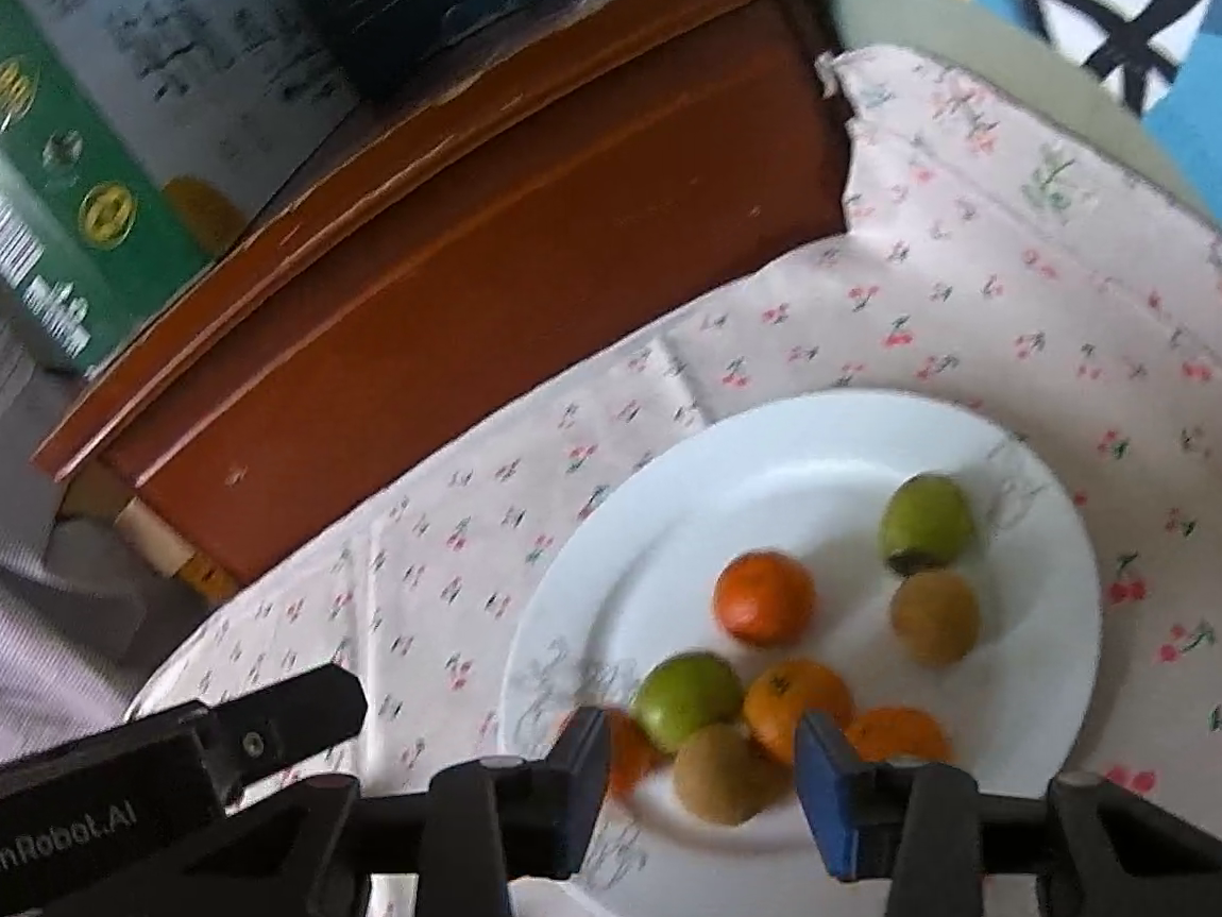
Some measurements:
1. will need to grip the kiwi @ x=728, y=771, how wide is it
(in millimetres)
29
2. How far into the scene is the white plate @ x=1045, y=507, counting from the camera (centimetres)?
22.9
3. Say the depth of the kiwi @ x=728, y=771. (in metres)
0.212
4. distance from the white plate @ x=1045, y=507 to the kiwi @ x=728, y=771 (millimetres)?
125
